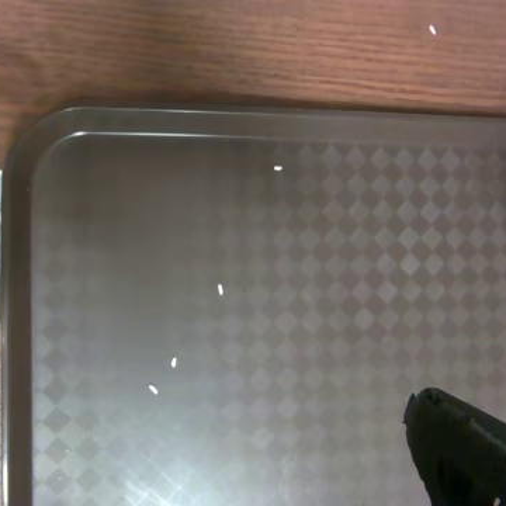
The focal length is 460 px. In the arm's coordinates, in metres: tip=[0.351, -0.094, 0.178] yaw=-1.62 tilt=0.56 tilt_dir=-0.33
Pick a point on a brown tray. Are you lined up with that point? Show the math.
Brown tray: at (345, 259)
Where the gripper would land: (133, 332)
Gap right in the picture ≈ 0.138 m
Gap up in the picture ≈ 0.048 m
Picture right, in the arm's axes = (cos(yaw), sin(yaw)) = (cos(-1.62), sin(-1.62)) = (-0.049, -0.999)
Picture up, in the arm's axes = (-sin(yaw), cos(yaw)) = (0.999, -0.049)
Move = gap right · picture right + gap up · picture up = 0.138 · (-0.049, -0.999) + 0.048 · (0.999, -0.049) = (0.041, -0.140) m
New position = tip + move = (0.351, -0.094) + (0.041, -0.140) = (0.392, -0.234) m
Distance to move = √(0.041² + (-0.140)²) = 0.146 m
Lined up (within 0.02 m)? 0.146 ≥ 0.02, so no
